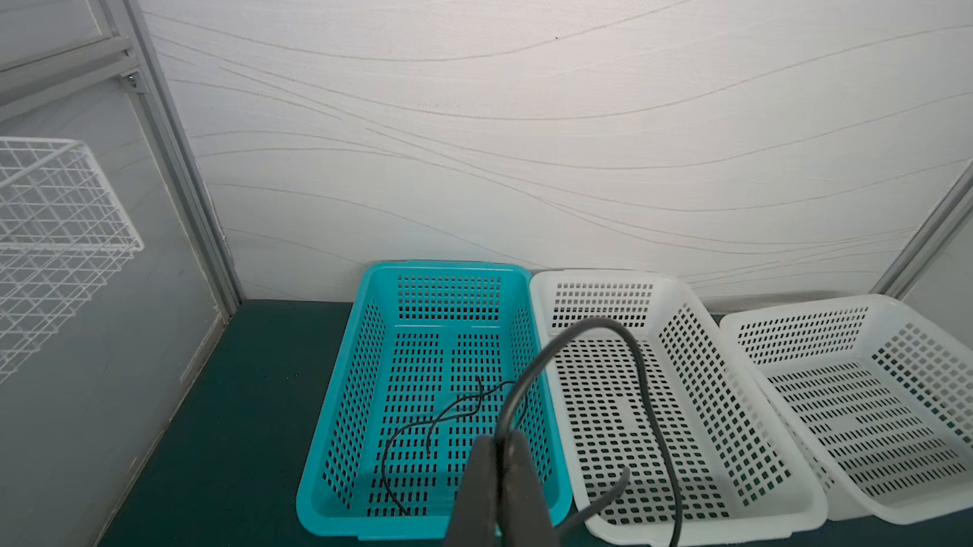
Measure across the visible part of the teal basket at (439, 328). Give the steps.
Actual span ≈ 35.7 cm
Edges: (381, 539), (465, 263)
Span in the image = √((465 - 381)² + (539 - 263)²) = 288 px
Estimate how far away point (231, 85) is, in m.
0.509
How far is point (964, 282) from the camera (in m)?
0.647
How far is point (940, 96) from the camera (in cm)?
54.5
